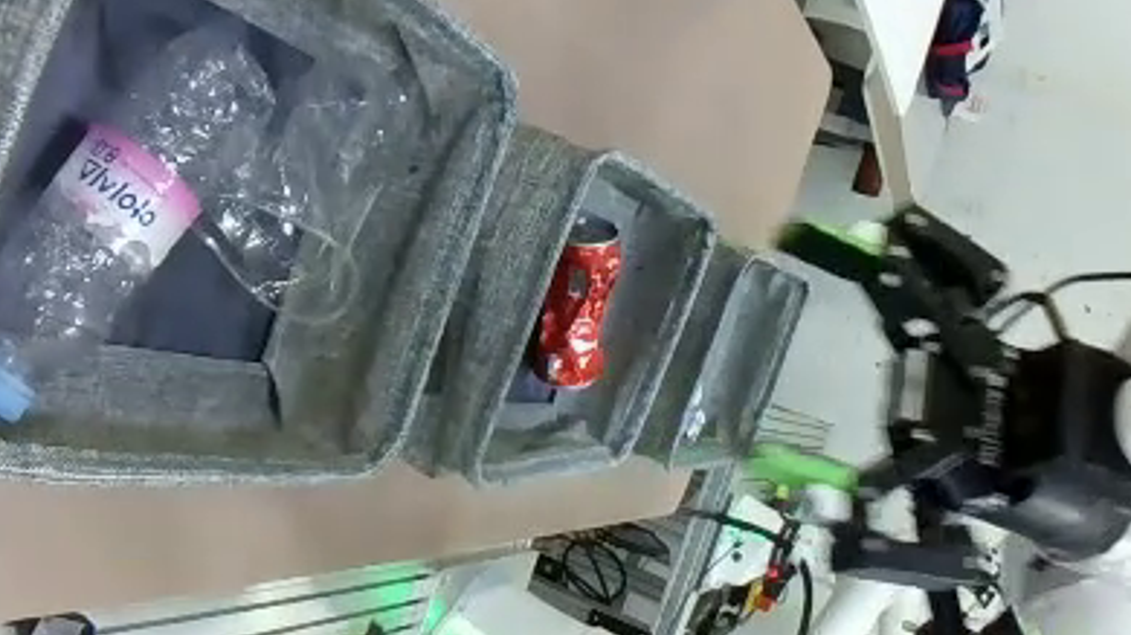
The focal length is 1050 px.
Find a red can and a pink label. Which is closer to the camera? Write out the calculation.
Red can: pixel (566, 340), depth ≈ 77.0 cm
Pink label: pixel (129, 195), depth ≈ 35.3 cm
Compare the depths: 35.3 < 77.0
Answer: pink label
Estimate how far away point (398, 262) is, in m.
0.54
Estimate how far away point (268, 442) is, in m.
0.51
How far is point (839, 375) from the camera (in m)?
3.84
